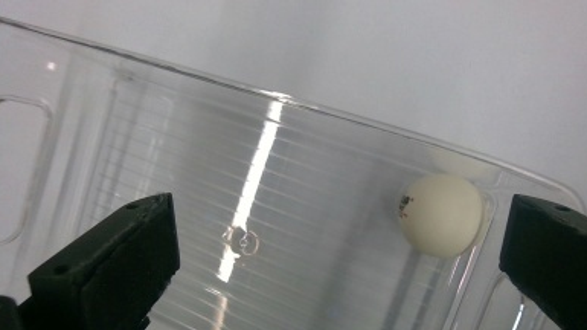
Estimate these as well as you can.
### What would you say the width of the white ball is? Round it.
0.04 meters.

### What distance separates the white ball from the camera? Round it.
0.15 meters.

